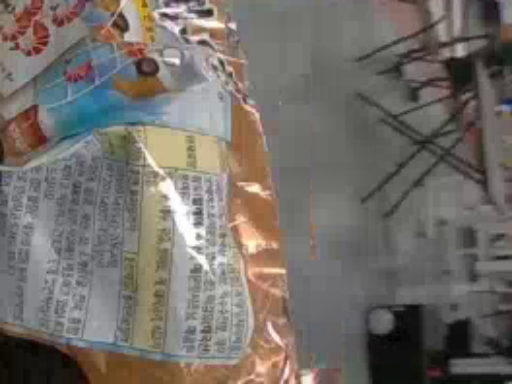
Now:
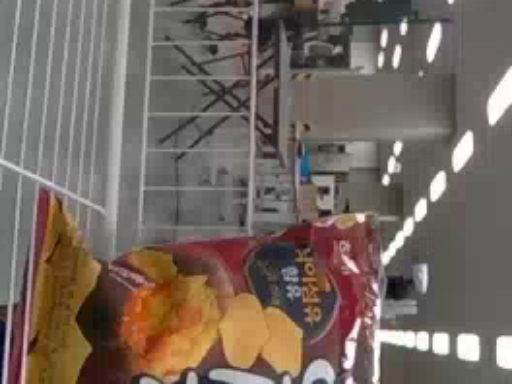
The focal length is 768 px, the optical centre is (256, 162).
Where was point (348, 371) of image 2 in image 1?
out of view
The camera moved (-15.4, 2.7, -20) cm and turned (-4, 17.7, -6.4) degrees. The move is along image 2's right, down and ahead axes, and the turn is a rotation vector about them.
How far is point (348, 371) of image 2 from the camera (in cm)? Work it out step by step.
Match in image 1: out of view, so can't triangulate
Estimated depth ≈ 47.7 cm
